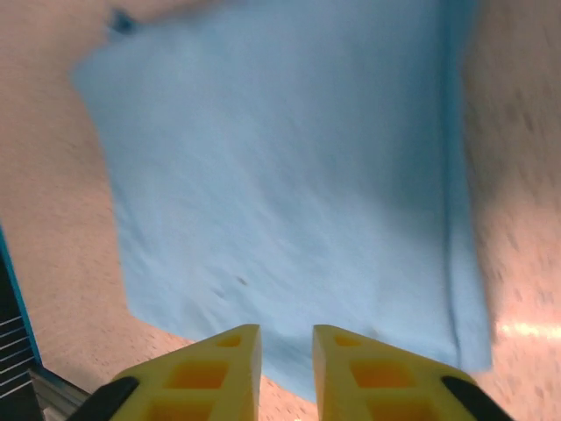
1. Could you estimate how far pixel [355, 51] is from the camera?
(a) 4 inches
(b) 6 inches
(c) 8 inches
b
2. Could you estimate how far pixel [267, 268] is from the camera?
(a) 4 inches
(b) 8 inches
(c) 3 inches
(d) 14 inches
b
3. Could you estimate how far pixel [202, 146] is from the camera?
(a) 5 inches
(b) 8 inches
b
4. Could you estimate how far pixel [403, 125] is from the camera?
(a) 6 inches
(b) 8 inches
a
